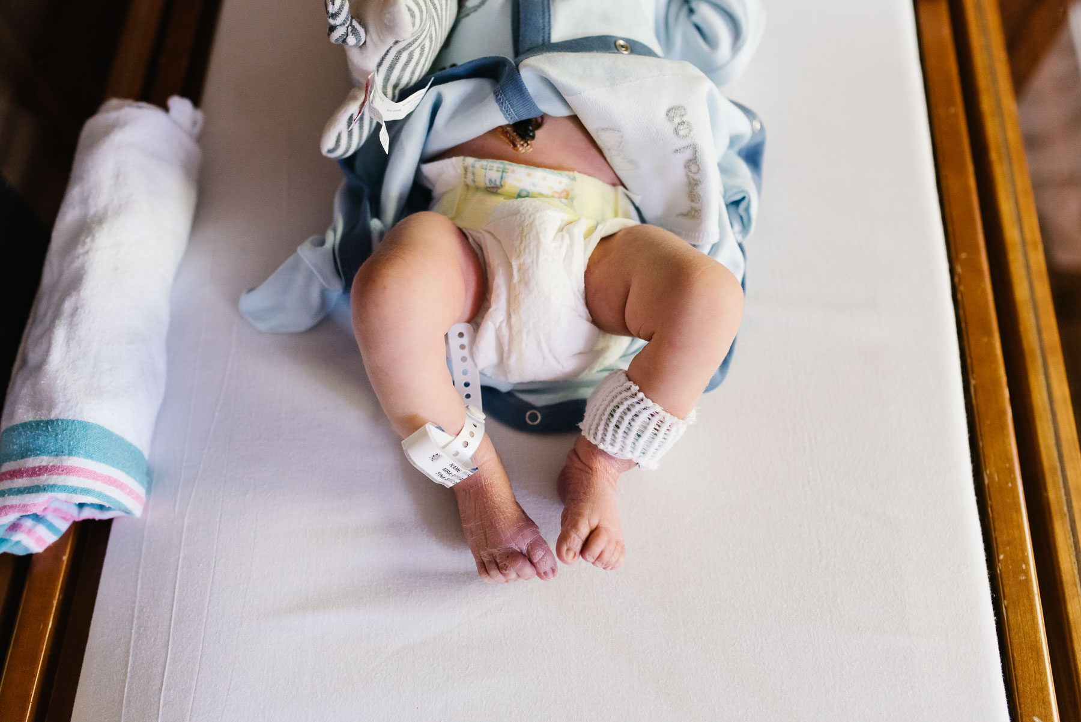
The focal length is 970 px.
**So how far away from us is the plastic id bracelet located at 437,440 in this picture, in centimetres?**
I'd say 42 cm.

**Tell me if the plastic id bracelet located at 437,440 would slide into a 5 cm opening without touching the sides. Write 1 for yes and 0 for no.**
1

